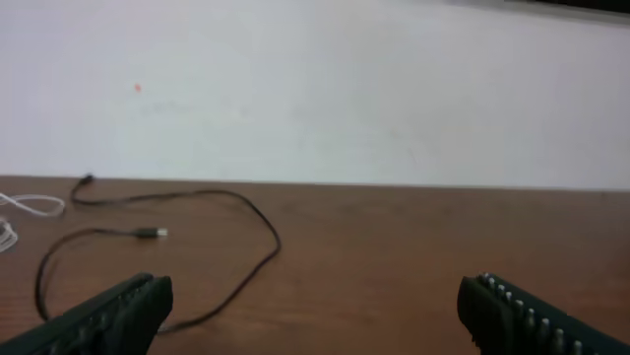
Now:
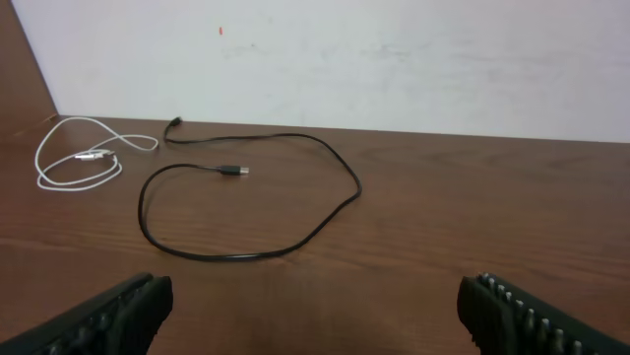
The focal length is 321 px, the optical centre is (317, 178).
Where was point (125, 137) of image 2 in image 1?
[22, 200]
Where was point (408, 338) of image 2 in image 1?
out of view
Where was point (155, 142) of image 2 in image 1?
[60, 204]
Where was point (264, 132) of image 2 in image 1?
[185, 188]
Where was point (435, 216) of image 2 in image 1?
[348, 266]
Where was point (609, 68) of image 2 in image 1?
[479, 128]
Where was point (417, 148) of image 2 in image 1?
[333, 199]
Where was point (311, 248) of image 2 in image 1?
[230, 311]
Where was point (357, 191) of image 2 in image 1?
[277, 247]
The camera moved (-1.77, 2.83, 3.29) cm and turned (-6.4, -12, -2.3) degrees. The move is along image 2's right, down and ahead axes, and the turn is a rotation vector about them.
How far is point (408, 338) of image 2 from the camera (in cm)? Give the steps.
Match in image 1: out of view, so can't triangulate
Estimated depth ≈ 25.8 cm
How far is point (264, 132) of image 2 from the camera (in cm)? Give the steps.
Match in image 1: (185, 188)
Lens distortion: small
Without the rotation = (185, 188) rotated by (6.4, 12, 2.3) degrees = (259, 149)
Disparity in y = 149 - 132 = 17 px
Pixels from centre = 149 - 178 = -29 px
Depth = (focal length · move down - pixels from centre · move ahead) / disparity = (321 · 2.83 - (-29) · 3.29) / 17 = (908.43 - (-95.41)) / 17 = 1003.84 / 17 = 59.0 cm
